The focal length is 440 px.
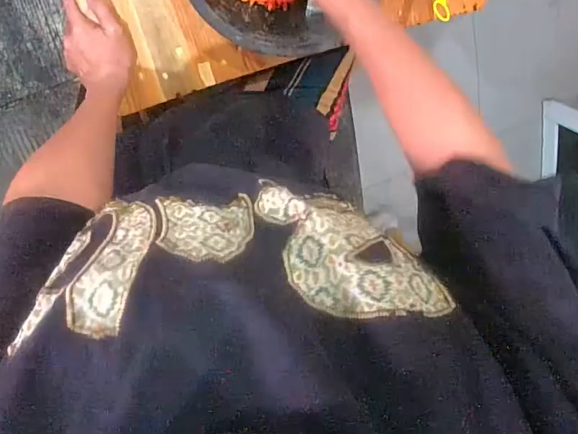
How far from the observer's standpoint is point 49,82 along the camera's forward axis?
1.077 meters

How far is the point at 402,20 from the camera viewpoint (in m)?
0.571

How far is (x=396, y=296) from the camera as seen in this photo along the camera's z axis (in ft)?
0.635

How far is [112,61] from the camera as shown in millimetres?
439

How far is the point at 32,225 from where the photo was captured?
0.237 metres

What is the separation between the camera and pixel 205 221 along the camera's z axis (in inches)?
9.12

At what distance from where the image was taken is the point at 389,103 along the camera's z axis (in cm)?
34.2

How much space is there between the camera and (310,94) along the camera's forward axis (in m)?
0.601

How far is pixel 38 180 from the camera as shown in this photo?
0.882ft
